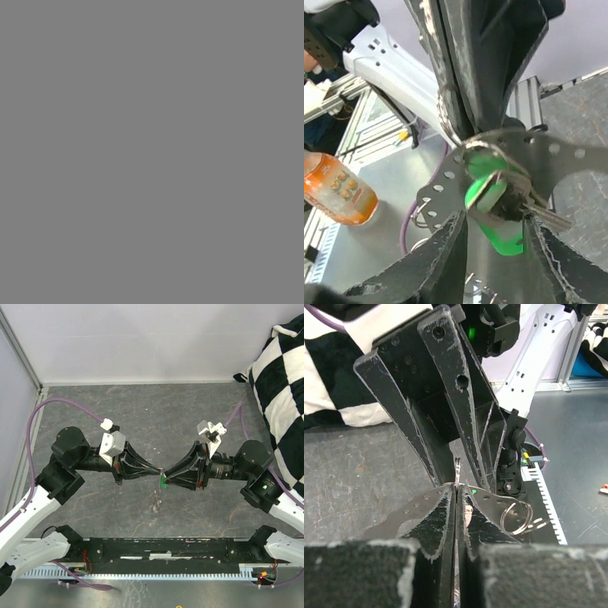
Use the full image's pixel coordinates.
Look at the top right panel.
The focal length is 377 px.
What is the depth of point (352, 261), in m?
0.693
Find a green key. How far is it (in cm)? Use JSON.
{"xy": [504, 230], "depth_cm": 14.2}
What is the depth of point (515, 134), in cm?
12.7
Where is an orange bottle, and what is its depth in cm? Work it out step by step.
Location: (333, 188)
Endpoints: (316, 208), (346, 167)
Size in the image = √((346 - 316)² + (208 - 167)²) = 51 px
Actual size ≈ 9.2 cm
Distance = focal length · actual size / size in the image = 377 · 9.2 / 51 = 68.0 cm
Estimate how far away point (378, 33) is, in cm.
46.8
